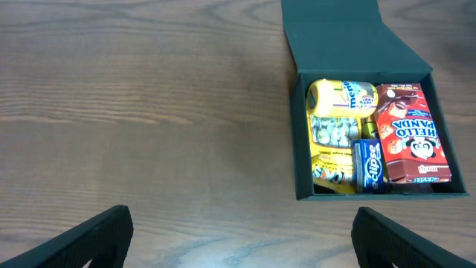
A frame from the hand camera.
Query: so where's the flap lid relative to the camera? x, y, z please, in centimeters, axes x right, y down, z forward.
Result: [17.9, -16.9, 42.8]
